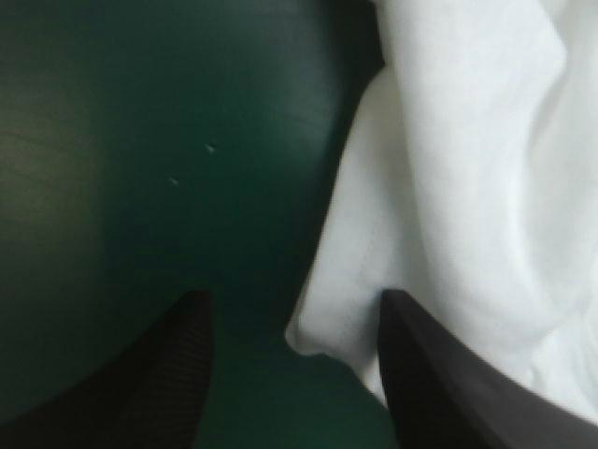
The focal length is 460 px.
The z-distance from the camera to point (21, 168) is 12 centimeters.
Of point (437, 342) and point (49, 340), the one in front from the camera's view is point (437, 342).
From the camera's viewpoint, the farther of point (160, 63) and point (479, 387) is point (160, 63).
From the look of it, point (171, 244) is 13 centimeters from the camera.
From point (479, 387) to point (49, 340) it is 12 centimeters.
The estimated distance from point (171, 244) to point (160, 63) is 5 centimeters.
A straight line from point (21, 168) to point (437, 342) would be 11 centimeters long.
Point (468, 398) appears at a camera distance of 7 centimeters.
